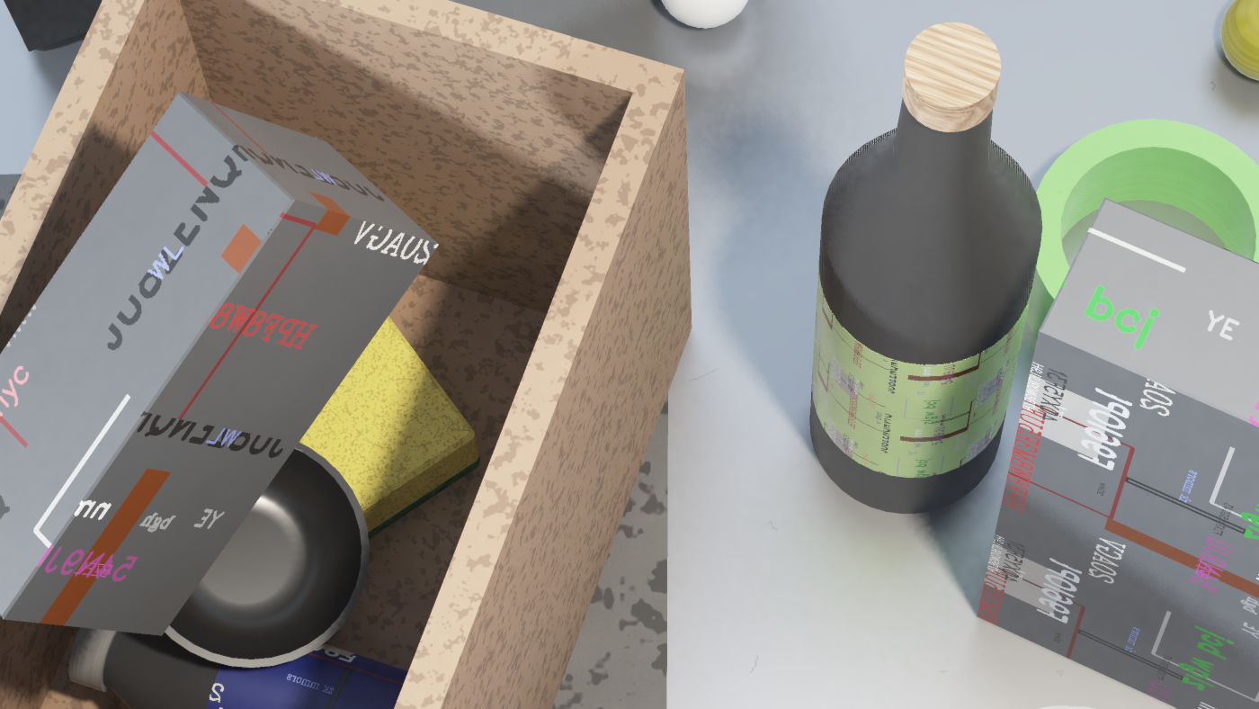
how much farther is the bottle at (227,686) compared to the box at (184,361)
Roughly is fine.
Answer: 19 cm.
how much farther is the spot at pixel (469,0) compared to the spot at pixel (336,336)
Roughly is fine.
Answer: 32 cm.
Distance of the spot at pixel (877,466) from the lens? Roughly is fine.
Answer: 124 cm.
Estimate depth: the spot at pixel (535,233). Roughly is fine.
Answer: 124 cm.
